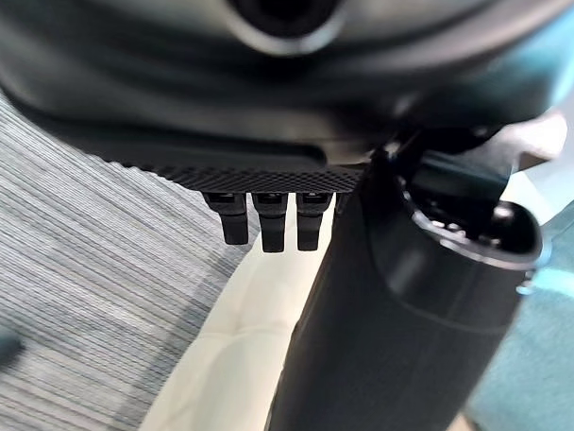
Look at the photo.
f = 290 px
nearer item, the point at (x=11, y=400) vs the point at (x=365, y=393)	The point at (x=365, y=393).
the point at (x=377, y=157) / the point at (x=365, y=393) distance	57 millimetres.
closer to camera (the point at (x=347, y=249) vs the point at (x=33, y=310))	The point at (x=347, y=249).
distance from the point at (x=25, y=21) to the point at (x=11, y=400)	659 millimetres.
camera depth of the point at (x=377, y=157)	67 millimetres.
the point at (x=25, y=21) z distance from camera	43 millimetres.
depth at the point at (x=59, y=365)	501 millimetres.
